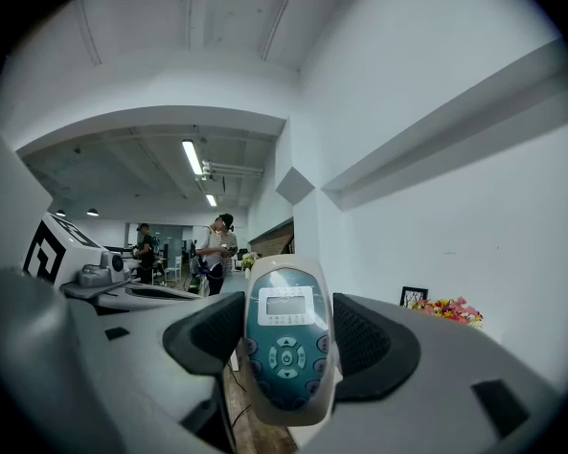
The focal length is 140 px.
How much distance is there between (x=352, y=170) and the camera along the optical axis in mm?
672

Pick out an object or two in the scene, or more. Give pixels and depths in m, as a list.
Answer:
- remote (287,335): 0.073 m

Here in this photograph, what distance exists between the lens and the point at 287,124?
101.1 cm

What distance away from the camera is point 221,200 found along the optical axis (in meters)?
5.087

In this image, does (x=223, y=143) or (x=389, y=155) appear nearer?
(x=389, y=155)

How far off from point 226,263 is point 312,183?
1.615m

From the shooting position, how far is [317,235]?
86.4cm

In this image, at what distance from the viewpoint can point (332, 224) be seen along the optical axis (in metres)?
0.885

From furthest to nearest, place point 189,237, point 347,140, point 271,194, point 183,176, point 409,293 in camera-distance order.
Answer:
point 189,237, point 183,176, point 271,194, point 347,140, point 409,293

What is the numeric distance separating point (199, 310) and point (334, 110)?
105.4 cm

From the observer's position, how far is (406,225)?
0.512 metres

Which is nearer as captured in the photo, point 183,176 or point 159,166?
point 159,166

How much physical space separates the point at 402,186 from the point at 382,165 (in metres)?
0.150

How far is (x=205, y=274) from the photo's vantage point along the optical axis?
169.9 cm

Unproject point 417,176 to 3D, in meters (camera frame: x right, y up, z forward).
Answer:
(0.554, 0.208, 0.453)

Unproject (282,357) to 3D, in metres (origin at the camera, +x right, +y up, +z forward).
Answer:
(-0.002, -0.073, 0.065)

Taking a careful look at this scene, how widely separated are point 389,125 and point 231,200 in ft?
17.403

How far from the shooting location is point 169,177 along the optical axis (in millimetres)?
3677
